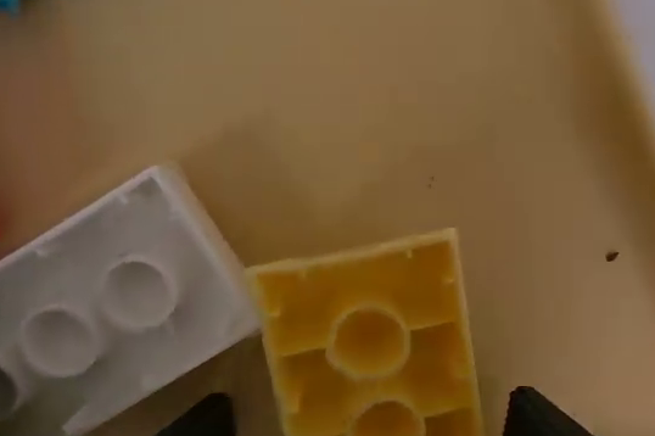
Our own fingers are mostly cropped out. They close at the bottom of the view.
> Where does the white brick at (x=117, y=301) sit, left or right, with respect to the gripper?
Relative to the end effector, the white brick at (x=117, y=301) falls on the left.
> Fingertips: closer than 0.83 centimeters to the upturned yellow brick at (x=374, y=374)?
No
